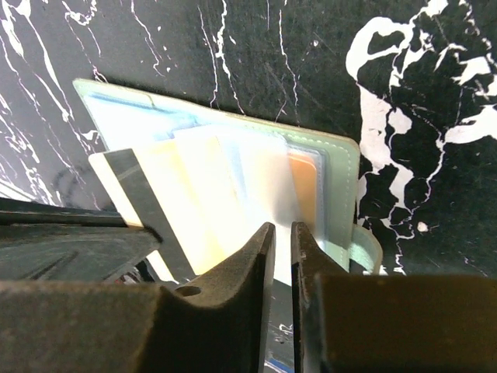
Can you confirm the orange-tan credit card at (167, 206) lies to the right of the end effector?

No.

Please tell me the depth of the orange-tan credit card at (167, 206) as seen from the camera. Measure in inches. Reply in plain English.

The depth of the orange-tan credit card at (167, 206) is 6 in.

